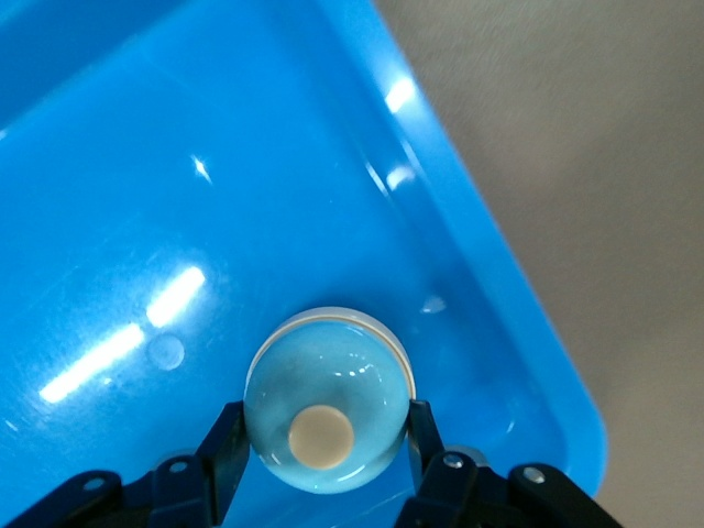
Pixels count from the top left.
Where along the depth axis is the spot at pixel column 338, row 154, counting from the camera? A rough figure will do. Looks like 167 mm.
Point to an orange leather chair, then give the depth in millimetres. I don't see an orange leather chair.
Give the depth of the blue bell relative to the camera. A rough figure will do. I'd estimate 123 mm.
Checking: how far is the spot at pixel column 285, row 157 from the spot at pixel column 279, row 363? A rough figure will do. Approximately 80 mm.
